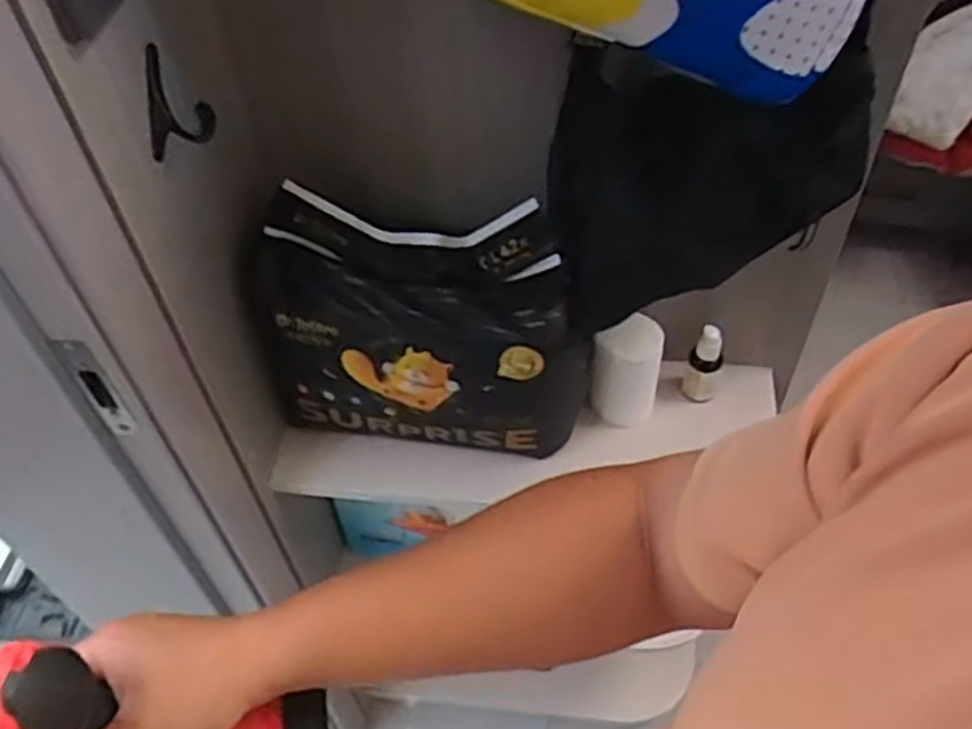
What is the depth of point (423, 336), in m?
0.770
